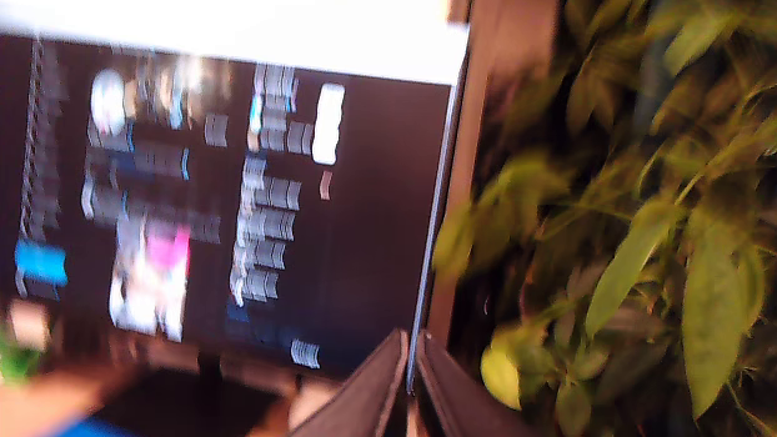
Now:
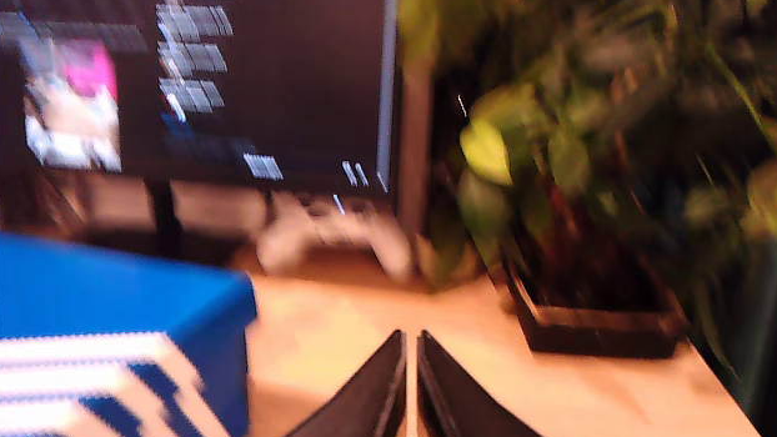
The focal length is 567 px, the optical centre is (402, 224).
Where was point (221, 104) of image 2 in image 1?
[275, 296]
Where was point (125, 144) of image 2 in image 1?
[187, 317]
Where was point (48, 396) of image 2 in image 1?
out of view
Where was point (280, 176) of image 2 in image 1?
[317, 365]
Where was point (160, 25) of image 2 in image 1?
[236, 223]
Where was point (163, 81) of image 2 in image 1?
[230, 270]
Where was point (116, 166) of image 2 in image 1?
[177, 336]
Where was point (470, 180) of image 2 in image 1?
hidden
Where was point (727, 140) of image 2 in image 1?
[716, 409]
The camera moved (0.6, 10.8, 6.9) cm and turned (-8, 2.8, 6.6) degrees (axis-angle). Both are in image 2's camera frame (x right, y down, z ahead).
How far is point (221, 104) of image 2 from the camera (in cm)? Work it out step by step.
In image 1: (275, 296)
Lens distortion: small
With the camera's turn undone = (275, 296) rotated by (8, -2.8, -6.6) degrees = (252, 233)
Parallax in y = 233 - 104 = 129 px
Pixels from centre = 233 - 224 = 9 px
Depth = (focal length × move down - pixels from centre × move ahead) / parallax = (567 × 10.8 - 9 × 6.9) / 129 = (6123.6 - 62.1) / 129 = 6061.5 / 129 = 47.0 cm
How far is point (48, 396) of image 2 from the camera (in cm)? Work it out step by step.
In image 1: out of view, so can't triangulate
Depth ≈ 22.6 cm
